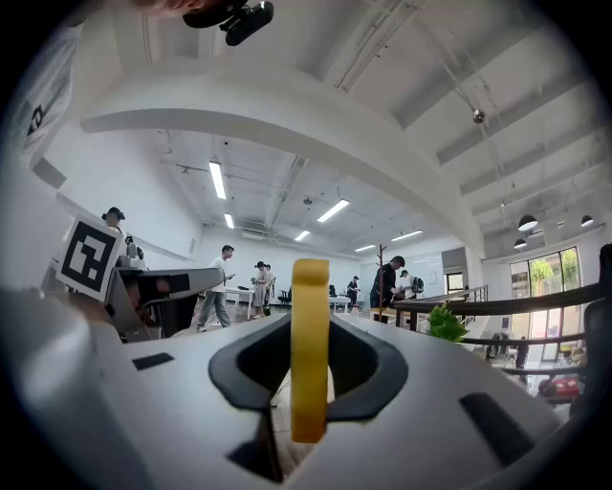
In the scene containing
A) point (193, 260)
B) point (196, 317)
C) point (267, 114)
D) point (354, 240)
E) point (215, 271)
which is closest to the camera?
point (215, 271)

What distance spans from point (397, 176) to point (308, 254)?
6051 mm

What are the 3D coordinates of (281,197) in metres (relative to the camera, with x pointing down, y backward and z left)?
(-1.369, -4.124, 0.807)

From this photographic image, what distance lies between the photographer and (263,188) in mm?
3779

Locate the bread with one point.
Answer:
(311, 336)

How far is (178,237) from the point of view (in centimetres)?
379.0

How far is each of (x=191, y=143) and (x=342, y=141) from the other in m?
3.10

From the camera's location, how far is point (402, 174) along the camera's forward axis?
1397mm

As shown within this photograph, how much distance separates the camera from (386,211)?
4776mm

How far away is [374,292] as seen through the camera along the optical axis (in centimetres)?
243.6

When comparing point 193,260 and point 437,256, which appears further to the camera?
point 193,260

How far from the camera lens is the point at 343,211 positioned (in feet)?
16.70

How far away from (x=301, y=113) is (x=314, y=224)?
17.562 ft

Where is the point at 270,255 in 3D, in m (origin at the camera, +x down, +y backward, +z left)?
(0.511, -6.503, 1.781)

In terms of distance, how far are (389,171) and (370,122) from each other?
799 millimetres

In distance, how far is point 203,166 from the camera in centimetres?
276.9

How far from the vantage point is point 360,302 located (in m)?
6.60
